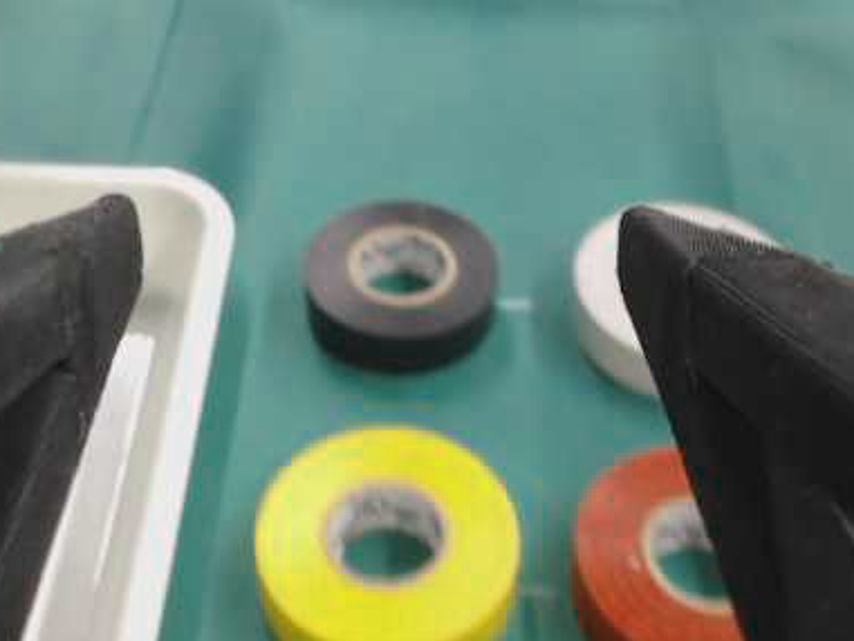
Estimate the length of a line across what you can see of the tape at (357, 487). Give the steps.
Physical size ≈ 7.5 cm
Opposite edges: (256, 542), (518, 542)
Size in pixels = 518 − 256 = 262 px
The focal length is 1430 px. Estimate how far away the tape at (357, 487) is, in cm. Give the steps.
Depth = focal length × physical size ÷ size in pixels = 1430 × 7.5 ÷ 262 = 40.9 cm
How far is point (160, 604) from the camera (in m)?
0.383
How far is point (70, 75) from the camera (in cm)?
61.8
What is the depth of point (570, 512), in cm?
44.0
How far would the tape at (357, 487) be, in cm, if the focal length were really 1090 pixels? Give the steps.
Depth = focal length × physical size ÷ size in pixels = 1090 × 7.5 ÷ 262 = 31.2 cm
